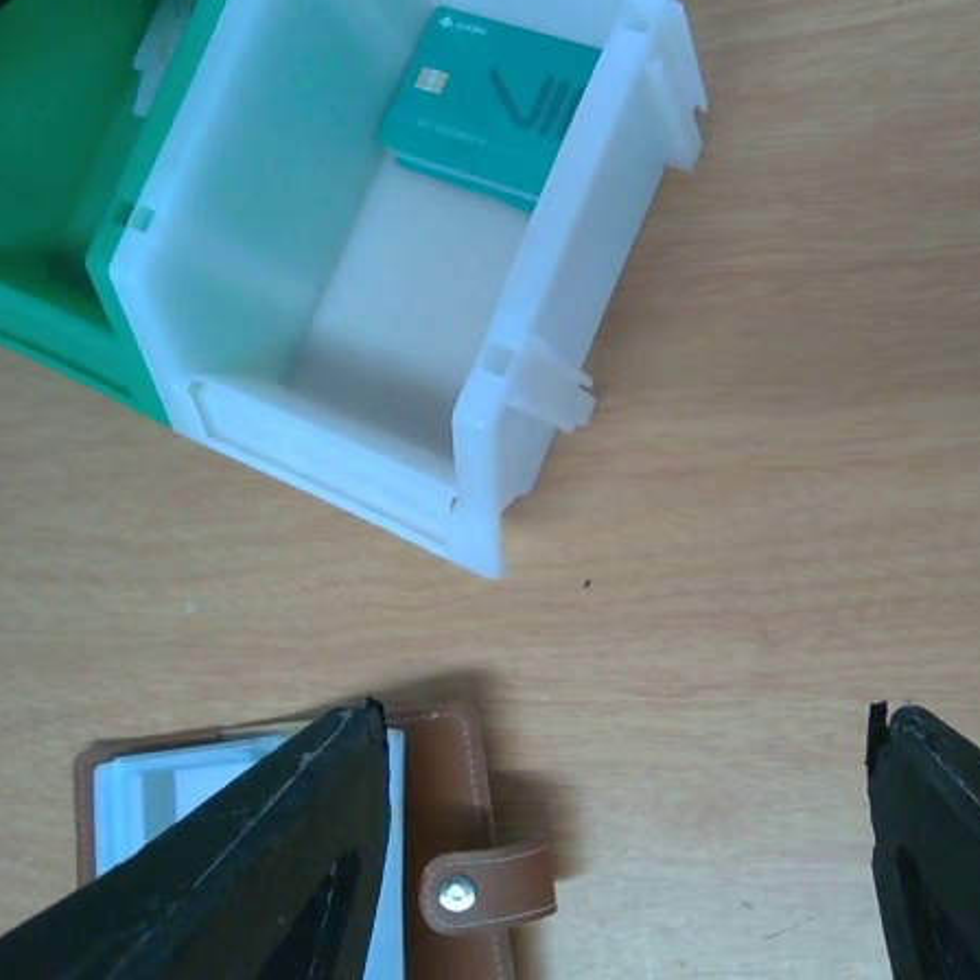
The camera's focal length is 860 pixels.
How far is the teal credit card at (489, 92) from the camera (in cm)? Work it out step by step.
True span: about 5.6 cm
Endpoints: (456, 183), (513, 27)
Span in pixels = sqrt((513 - 456)^2 + (183 - 27)^2) = 166 px
Distance from the camera = focal length * true span / span in pixels = 860 * 5.6 / 166 = 29.0 cm
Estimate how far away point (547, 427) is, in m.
0.263
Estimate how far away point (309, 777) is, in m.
0.075
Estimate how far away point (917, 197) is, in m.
0.263
